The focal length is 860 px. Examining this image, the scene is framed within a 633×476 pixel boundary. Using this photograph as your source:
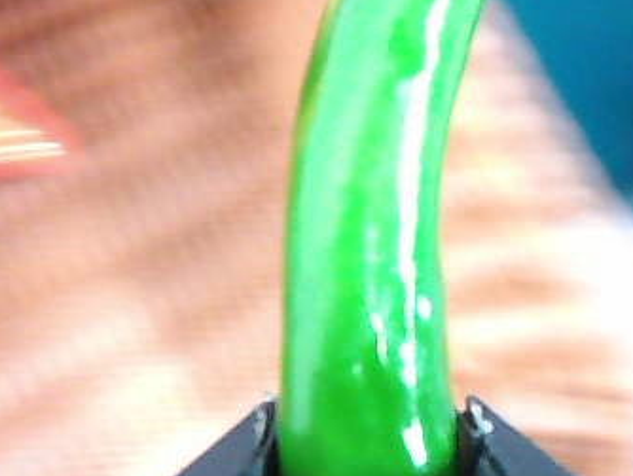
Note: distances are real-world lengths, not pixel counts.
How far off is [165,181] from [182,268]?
0.025 metres

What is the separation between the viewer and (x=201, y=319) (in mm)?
243

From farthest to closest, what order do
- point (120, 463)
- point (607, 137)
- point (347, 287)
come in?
point (607, 137)
point (120, 463)
point (347, 287)

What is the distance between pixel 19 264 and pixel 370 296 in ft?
0.528

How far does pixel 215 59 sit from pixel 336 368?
0.549 ft

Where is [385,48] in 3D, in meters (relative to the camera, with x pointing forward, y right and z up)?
(0.106, 0.009, 0.023)

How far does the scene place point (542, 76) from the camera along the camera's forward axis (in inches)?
10.85

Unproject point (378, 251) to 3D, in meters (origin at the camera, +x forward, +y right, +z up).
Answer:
(0.103, 0.007, -0.002)

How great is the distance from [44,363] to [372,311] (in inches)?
6.15

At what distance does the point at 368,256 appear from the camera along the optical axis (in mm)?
103

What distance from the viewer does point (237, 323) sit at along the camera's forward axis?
0.800ft

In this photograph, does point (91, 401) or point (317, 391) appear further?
point (91, 401)

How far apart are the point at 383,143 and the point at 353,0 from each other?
0.019m

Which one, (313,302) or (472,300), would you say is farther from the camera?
(472,300)

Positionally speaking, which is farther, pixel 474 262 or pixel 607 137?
pixel 607 137

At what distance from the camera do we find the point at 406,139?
0.105 metres

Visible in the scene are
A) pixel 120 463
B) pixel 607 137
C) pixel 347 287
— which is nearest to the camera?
pixel 347 287

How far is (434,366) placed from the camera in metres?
0.106

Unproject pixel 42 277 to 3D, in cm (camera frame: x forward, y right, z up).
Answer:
(23.9, -7.4, -1.1)

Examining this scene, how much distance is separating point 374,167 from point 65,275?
157 mm

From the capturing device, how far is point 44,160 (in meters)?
0.244

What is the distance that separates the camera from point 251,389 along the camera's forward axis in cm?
24.1

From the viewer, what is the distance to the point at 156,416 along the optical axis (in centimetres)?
23.7
